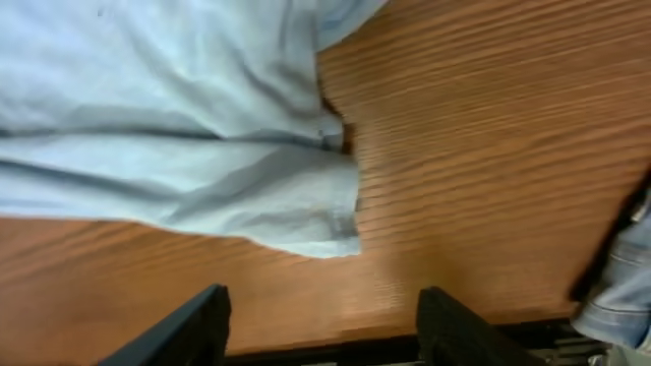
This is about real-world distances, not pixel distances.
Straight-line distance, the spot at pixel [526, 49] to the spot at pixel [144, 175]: 9.4 inches.
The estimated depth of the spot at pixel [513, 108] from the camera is 7.6 inches.
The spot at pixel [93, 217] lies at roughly 9.4 inches from the camera.
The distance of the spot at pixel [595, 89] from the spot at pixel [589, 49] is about 1.0 inches.
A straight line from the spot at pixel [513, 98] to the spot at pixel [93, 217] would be 11.4 inches long.
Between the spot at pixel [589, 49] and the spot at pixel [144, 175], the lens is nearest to the spot at pixel [589, 49].
